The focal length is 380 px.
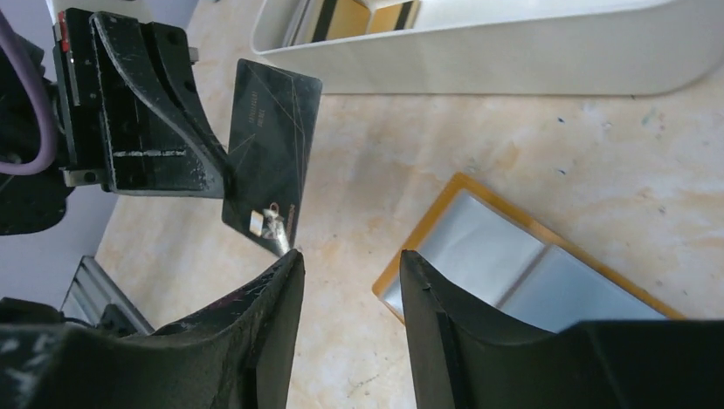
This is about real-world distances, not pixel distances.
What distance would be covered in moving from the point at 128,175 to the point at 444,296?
0.668 feet

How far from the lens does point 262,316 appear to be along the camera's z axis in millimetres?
86

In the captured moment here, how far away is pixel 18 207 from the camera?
0.881ft

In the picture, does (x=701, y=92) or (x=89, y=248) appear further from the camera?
(x=89, y=248)

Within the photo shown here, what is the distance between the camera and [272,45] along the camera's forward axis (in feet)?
1.176

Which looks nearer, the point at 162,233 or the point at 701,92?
the point at 701,92

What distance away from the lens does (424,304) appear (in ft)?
0.318

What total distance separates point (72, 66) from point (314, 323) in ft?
0.771

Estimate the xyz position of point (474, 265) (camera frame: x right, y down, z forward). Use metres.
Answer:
(0.067, 0.036, 0.223)

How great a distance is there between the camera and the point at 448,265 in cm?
22.6

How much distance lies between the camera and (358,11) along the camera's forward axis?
1.204 ft

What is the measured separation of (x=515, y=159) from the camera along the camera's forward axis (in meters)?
0.244

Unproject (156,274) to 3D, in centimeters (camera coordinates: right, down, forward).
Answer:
(-27.7, 9.4, 50.7)

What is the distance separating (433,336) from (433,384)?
12 mm

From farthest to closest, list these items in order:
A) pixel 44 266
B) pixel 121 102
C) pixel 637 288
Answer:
pixel 44 266, pixel 121 102, pixel 637 288

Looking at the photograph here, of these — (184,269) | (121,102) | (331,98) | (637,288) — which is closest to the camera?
(637,288)

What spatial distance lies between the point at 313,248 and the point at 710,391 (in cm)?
31.5

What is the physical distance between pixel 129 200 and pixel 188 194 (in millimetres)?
538

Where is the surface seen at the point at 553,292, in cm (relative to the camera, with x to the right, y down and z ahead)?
(10.0, 4.6, 19.7)

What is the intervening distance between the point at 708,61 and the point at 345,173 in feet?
0.801

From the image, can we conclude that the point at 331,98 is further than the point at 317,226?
Yes

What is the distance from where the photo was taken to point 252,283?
10.6cm

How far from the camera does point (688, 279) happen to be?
0.175 m
